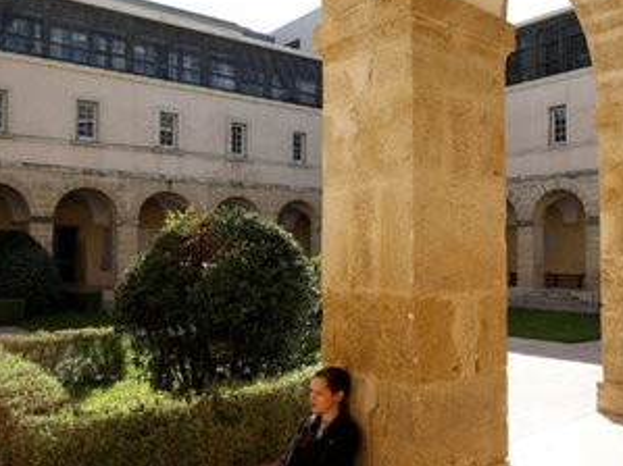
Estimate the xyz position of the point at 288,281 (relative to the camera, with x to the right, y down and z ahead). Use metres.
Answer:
(-0.23, 0.56, 7.18)

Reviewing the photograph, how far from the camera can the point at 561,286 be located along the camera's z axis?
22.1 metres

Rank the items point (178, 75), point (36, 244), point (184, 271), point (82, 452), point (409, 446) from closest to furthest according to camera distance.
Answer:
point (409, 446)
point (82, 452)
point (184, 271)
point (36, 244)
point (178, 75)

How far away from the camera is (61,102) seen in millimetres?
21662

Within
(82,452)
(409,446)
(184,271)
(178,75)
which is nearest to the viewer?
(409,446)

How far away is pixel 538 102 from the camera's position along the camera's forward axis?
21.7 metres

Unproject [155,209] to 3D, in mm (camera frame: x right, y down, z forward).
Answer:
(-5968, -918, 25398)

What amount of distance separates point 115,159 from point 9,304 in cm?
759

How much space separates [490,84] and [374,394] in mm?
2135

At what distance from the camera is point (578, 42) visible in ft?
67.0

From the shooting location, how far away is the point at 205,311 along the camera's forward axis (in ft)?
22.7

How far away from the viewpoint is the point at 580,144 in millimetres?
20383

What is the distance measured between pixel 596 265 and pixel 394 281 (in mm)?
17836

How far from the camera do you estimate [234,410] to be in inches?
203

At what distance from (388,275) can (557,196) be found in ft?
66.7

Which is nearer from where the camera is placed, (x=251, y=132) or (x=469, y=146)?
(x=469, y=146)

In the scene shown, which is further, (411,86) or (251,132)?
(251,132)

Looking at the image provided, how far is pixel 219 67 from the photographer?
24.9 m

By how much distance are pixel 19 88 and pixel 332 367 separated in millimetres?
20109

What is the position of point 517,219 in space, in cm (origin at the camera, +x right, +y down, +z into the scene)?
(755, -49, 2212)

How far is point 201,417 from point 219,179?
20.0 m

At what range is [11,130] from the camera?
68.6 feet
